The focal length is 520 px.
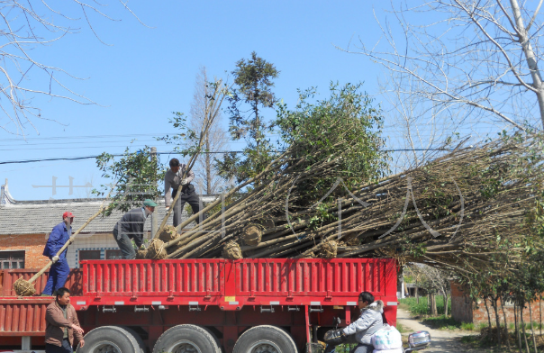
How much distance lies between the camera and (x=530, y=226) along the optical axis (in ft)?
26.8

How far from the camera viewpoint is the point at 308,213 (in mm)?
8812

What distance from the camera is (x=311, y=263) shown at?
8375mm

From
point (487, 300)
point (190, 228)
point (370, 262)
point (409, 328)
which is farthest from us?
point (409, 328)

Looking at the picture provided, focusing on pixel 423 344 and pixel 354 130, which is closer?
pixel 423 344

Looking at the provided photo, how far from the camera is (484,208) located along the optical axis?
8344 mm

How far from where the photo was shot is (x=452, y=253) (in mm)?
8391

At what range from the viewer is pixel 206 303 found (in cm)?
841

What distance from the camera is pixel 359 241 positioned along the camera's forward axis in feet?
28.9

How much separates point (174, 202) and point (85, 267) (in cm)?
197

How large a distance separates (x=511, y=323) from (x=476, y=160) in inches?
512

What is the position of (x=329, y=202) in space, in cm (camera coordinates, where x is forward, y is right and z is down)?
(875, 95, 43)

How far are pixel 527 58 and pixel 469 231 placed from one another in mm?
3138

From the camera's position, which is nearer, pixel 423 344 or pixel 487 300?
pixel 423 344

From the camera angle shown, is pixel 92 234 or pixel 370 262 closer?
pixel 370 262

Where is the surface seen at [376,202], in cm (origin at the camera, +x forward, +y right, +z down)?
(875, 174, 43)

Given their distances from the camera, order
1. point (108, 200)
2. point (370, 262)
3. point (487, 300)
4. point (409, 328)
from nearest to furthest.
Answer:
point (370, 262) < point (108, 200) < point (487, 300) < point (409, 328)

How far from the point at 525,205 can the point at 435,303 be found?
23.8 metres

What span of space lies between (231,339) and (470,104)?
5690 mm

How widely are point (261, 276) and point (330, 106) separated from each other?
3.27 m

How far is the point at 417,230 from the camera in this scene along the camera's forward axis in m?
8.51

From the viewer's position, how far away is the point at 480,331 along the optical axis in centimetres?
1783

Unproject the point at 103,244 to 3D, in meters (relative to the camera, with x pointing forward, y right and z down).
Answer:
(22.69, -7.31, 2.94)
